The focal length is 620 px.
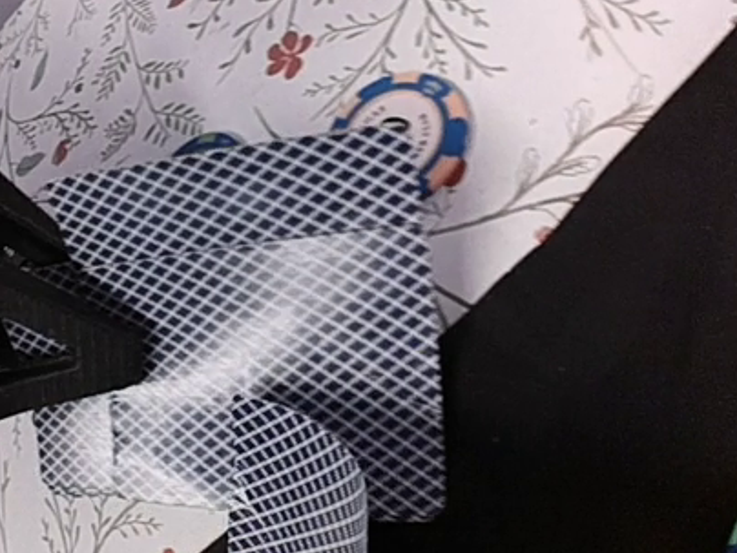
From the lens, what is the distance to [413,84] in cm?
15.9

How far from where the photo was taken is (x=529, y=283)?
0.427 ft

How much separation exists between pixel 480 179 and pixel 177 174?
0.232ft

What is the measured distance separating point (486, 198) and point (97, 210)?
0.308 feet

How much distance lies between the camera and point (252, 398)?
140mm

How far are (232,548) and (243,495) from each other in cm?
1.4

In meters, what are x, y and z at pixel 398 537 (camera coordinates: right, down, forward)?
(0.007, 0.057, 0.127)

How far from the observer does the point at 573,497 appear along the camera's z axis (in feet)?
0.37

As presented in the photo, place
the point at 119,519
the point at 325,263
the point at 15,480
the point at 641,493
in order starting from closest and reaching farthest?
the point at 641,493 < the point at 325,263 < the point at 119,519 < the point at 15,480

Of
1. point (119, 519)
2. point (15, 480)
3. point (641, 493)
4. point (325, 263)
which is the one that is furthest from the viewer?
point (15, 480)

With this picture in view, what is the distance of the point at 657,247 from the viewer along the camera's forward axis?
119 millimetres

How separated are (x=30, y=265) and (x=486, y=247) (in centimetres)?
11.6

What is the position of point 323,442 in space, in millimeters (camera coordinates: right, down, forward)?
(-9, 33, 122)

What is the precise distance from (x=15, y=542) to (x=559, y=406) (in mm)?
191

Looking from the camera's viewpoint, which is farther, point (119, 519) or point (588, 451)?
point (119, 519)

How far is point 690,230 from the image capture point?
0.382ft

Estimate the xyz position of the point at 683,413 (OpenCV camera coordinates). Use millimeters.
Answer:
(61, 26, 108)

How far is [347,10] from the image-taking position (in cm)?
18.3

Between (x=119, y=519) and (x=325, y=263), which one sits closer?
(x=325, y=263)

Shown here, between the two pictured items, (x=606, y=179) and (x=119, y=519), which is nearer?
(x=606, y=179)

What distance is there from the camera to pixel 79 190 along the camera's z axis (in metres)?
0.14

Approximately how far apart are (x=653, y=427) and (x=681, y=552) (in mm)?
25

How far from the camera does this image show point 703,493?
4.01 inches
